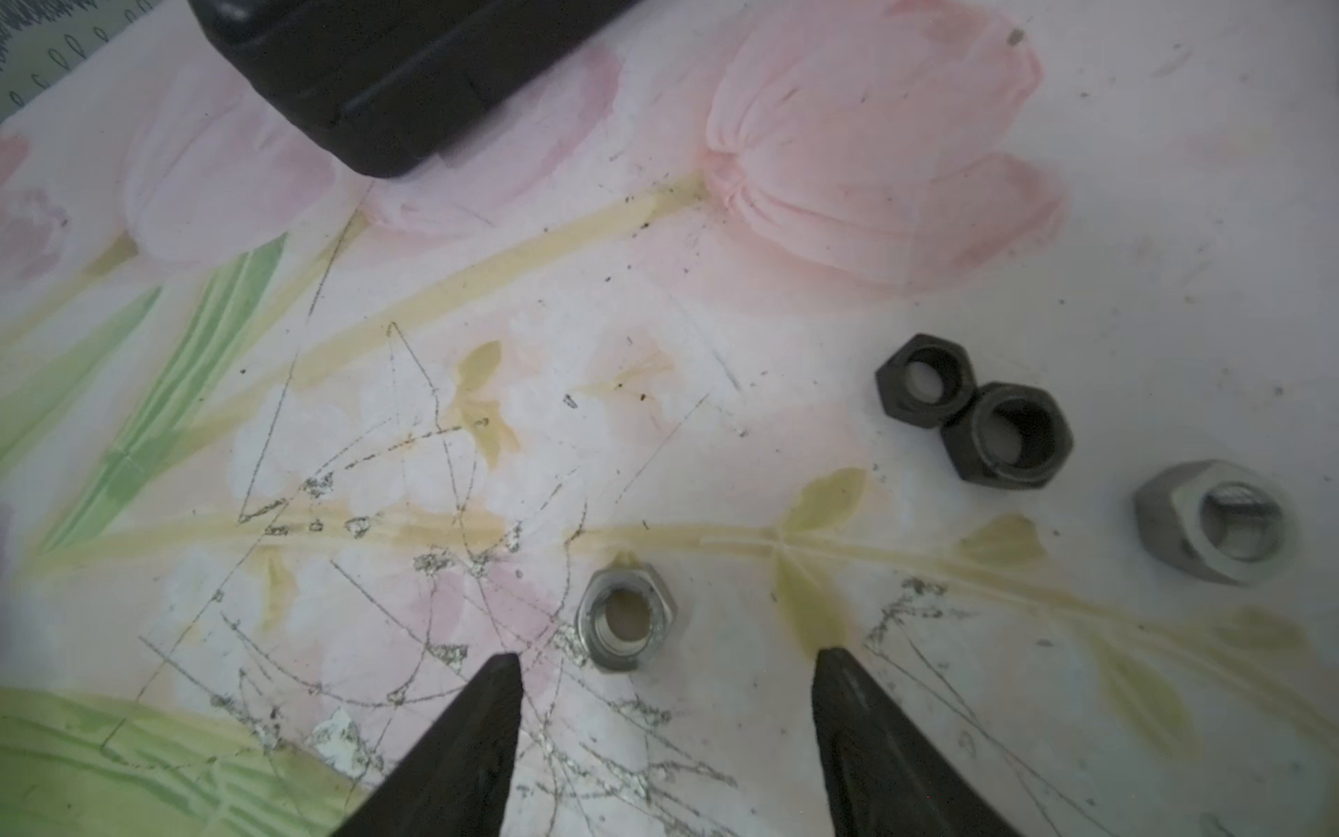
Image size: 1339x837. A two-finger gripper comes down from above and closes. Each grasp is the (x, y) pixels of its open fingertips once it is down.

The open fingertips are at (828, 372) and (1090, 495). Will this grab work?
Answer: Yes

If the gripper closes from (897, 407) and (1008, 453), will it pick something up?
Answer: No

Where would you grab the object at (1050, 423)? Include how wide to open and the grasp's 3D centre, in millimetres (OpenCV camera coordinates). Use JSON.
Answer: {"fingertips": [[911, 492], [1000, 341]], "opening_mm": 48, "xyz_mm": [81, 1, 129]}

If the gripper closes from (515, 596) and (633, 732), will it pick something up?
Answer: No

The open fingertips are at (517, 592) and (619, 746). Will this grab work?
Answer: No

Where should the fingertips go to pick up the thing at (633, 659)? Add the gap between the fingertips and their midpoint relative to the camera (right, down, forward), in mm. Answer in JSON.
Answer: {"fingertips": [[577, 539], [679, 691]], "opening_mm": 47, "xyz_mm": [-10, 52, 131]}

